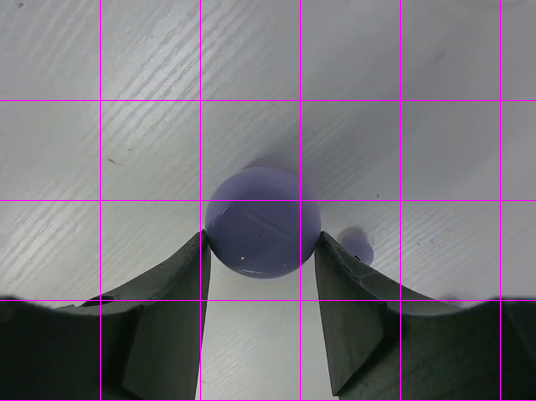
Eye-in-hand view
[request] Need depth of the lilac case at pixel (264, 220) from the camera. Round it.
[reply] 14 cm
